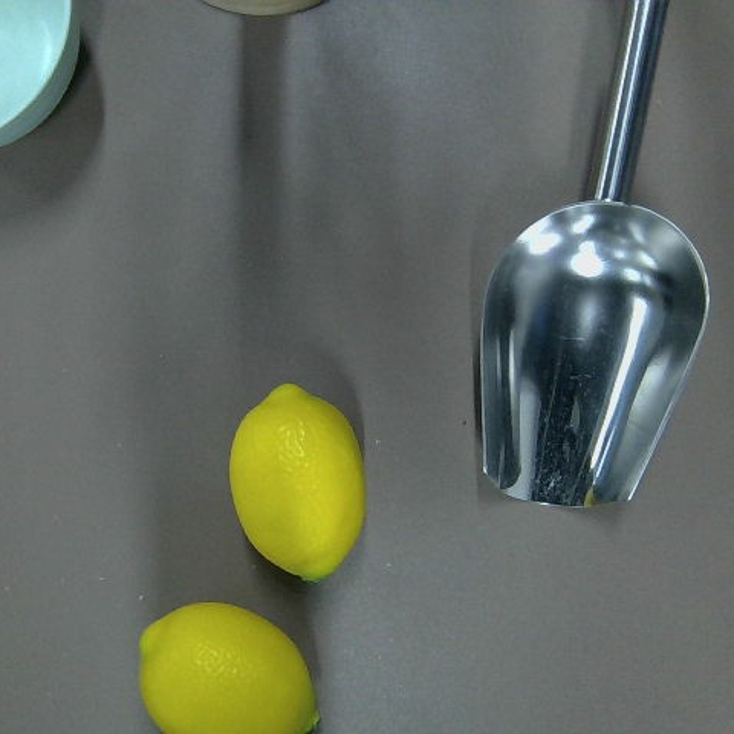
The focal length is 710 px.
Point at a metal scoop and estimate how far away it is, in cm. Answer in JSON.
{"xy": [598, 294], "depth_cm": 32.3}
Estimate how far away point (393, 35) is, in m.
0.379
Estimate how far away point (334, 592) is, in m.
0.373
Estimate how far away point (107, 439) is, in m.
0.391
